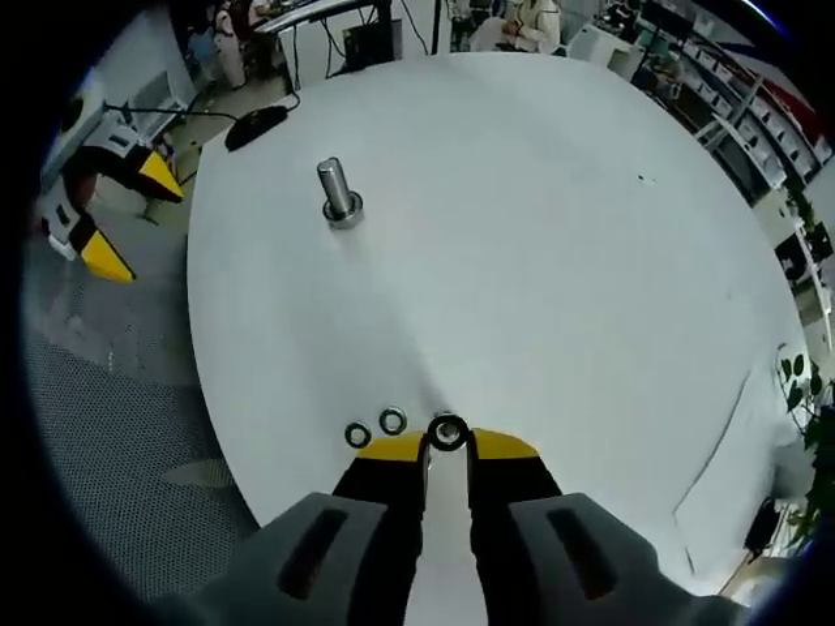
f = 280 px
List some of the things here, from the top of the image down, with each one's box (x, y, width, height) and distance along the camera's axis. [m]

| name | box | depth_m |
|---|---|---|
| black computer mouse | [224, 106, 64, 45] | 0.293 |
| silver metal bolt | [317, 156, 46, 74] | 0.216 |

